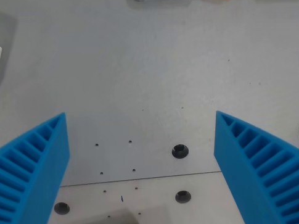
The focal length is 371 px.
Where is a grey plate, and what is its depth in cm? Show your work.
Location: (144, 66)
Edges: (138, 2), (138, 178)
Apparent size = 178 - 2 = 176 px
True size ≈ 18.7 cm
Distance from the camera = focal length · true size / apparent size = 371 · 18.7 / 176 = 39.4 cm
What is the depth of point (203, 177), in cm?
41.6
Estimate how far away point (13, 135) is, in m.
0.390
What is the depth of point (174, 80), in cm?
36.6
